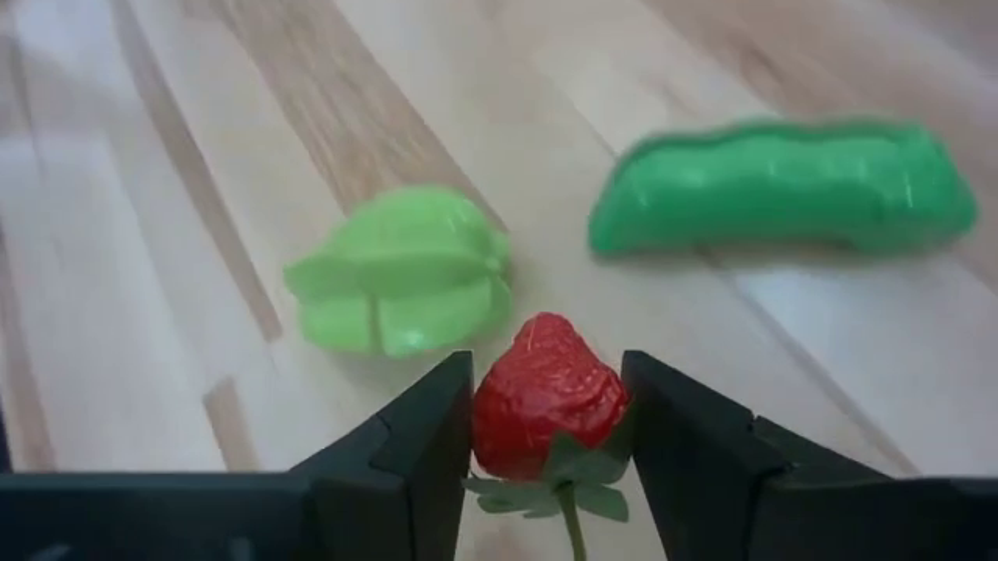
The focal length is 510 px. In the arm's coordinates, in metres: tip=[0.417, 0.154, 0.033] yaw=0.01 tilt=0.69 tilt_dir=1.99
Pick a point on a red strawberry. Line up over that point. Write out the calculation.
Red strawberry: pixel (549, 391)
Going straight down, the gripper lands at: (550, 370)
Error right in the picture: about 0.004 m
Error up in the picture: about -0.006 m
Picture right, in the arm's axes = (cos(yaw), sin(yaw)) = (cos(0.01), sin(0.01)) = (1.000, 0.010)
Picture up, in the arm's axes = (-sin(yaw), cos(yaw)) = (-0.010, 1.000)
Move = error right * picture right + error up * picture up = 0.004 * (1.000, 0.010) + (-0.006) * (-0.010, 1.000) = (0.004, -0.006) m
Target = tip + move = (0.417, 0.154) + (0.004, -0.006) = (0.421, 0.148) m
Length of the move = sqrt(0.004^2 + (-0.006)^2) = 0.007 m
Lined up to begin with (within 0.02 m)? 0.007 < 0.02, so yes
